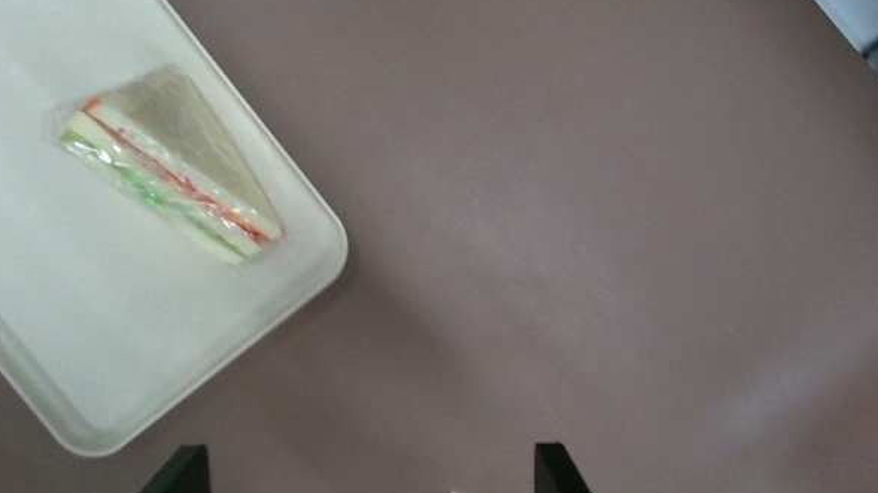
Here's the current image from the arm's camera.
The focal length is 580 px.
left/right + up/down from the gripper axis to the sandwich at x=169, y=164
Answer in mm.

left by 135 millimetres, up by 82 millimetres

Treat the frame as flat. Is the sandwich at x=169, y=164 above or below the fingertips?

above

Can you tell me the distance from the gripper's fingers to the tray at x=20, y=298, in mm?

395 millimetres

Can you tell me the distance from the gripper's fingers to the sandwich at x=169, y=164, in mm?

249 millimetres

